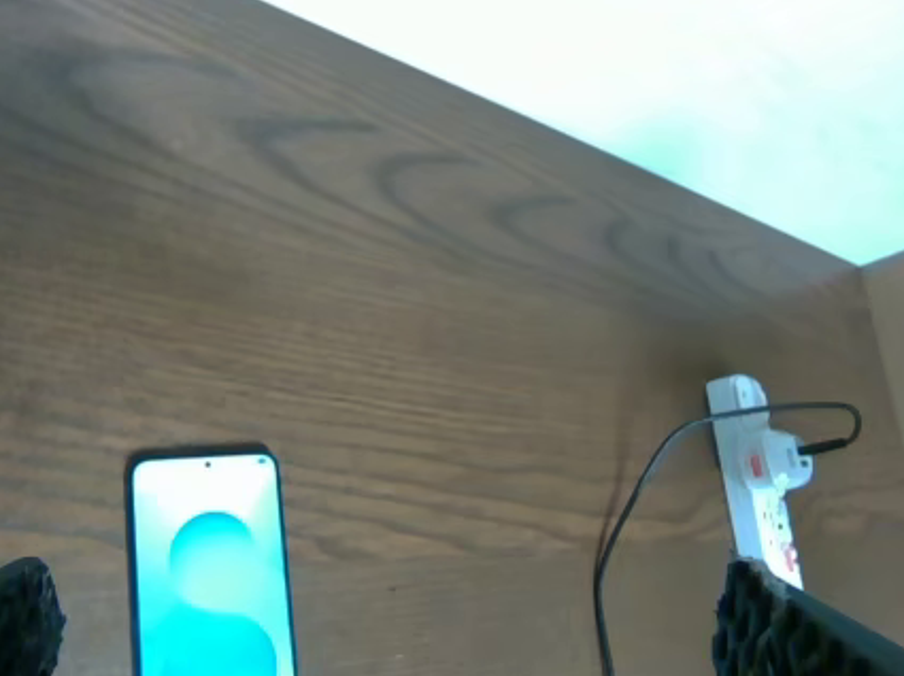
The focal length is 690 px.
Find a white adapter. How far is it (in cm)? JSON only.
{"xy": [766, 468], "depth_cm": 56.2}
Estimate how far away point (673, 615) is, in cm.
52.4
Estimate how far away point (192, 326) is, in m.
0.36
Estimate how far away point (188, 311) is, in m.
0.36
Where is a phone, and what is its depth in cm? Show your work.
Location: (213, 638)
Endpoints: (131, 601), (289, 592)
Size in pixels = √((289 - 131)² + (601 - 592)²) = 158 px
Actual size ≈ 7.4 cm
Distance from the camera = focal length · actual size / size in pixels = 690 · 7.4 / 158 = 32.3 cm
